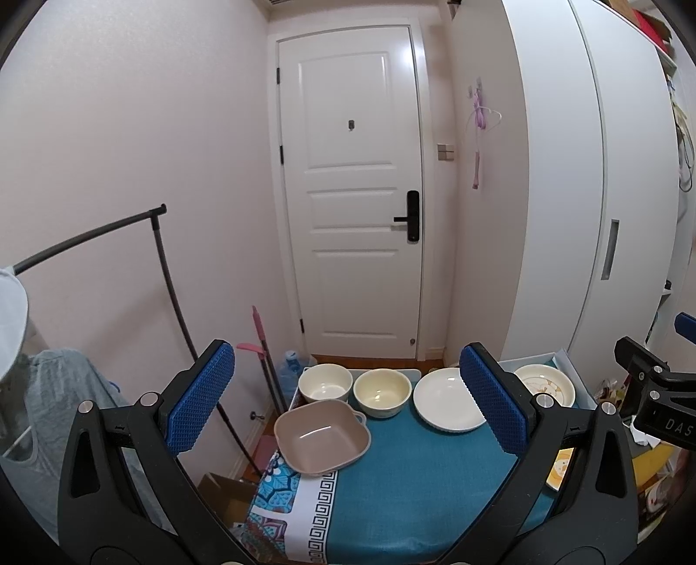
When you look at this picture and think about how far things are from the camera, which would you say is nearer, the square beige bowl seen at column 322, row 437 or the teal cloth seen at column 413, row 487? teal cloth
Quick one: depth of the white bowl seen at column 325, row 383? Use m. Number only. 0.634
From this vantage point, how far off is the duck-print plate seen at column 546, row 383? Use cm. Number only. 52.6
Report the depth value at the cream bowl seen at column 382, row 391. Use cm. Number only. 60.8
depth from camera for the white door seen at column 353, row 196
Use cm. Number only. 133.5
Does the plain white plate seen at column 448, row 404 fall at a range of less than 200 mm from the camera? Nope.
